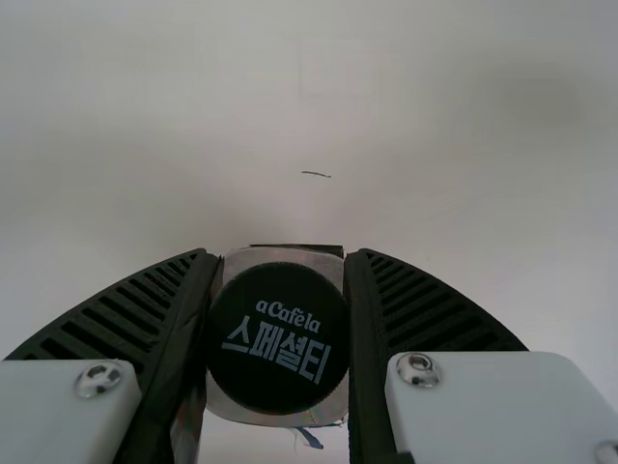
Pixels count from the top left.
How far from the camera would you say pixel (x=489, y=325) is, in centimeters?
Estimated at 8.5cm.
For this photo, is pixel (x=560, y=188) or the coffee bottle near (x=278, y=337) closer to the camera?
The coffee bottle near (x=278, y=337), I think.
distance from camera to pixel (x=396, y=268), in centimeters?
10.9cm, roughly.
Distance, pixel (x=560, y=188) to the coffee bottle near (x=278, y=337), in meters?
My estimate is 0.327m.
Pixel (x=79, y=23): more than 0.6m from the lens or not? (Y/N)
N
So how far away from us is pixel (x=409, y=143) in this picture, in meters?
It's about 0.313m away.
